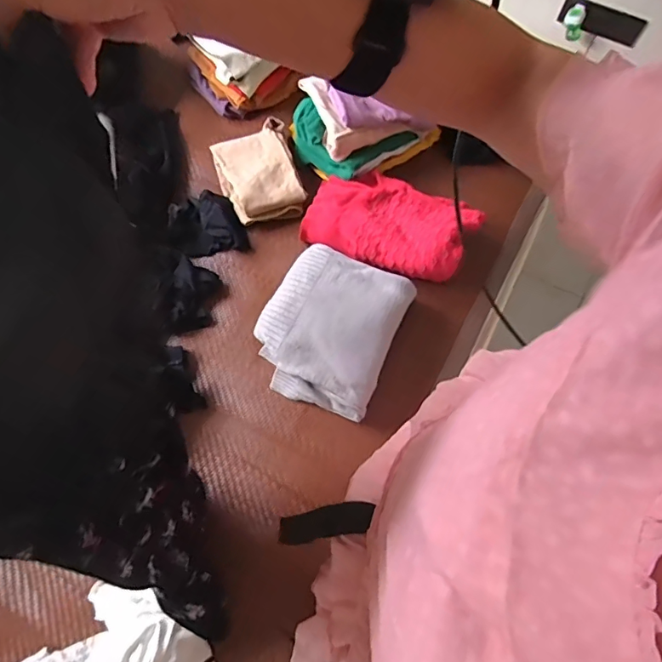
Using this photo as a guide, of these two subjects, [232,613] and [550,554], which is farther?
[232,613]

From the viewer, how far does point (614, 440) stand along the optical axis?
0.594 ft

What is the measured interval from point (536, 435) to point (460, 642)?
0.275ft

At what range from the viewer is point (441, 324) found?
92.3cm

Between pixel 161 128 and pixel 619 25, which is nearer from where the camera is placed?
pixel 161 128

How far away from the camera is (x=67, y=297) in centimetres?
76.7

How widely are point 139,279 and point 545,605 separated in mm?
808

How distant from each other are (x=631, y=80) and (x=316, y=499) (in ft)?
2.322

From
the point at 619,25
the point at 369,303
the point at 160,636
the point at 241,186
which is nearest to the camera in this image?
the point at 160,636

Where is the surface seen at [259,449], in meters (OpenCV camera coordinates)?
(-0.120, 0.201, 0.827)

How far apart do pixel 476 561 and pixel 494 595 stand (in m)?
0.013

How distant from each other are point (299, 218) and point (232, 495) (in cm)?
52.8

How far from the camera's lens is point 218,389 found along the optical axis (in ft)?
2.866

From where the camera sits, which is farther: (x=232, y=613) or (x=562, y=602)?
(x=232, y=613)

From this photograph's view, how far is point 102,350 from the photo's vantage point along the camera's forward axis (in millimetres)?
779

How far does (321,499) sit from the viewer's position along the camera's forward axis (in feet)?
2.613

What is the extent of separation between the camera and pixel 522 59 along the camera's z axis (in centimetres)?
29.6

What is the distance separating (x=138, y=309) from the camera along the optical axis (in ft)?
2.749

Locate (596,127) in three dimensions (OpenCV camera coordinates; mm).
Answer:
(131, -100, 240)

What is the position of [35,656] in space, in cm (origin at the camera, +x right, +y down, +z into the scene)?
(-42.4, 46.7, 70.0)

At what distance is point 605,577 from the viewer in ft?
0.545

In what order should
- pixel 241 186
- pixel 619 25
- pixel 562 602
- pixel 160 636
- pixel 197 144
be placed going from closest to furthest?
pixel 562 602 → pixel 160 636 → pixel 241 186 → pixel 197 144 → pixel 619 25

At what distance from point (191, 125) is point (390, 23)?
0.907m
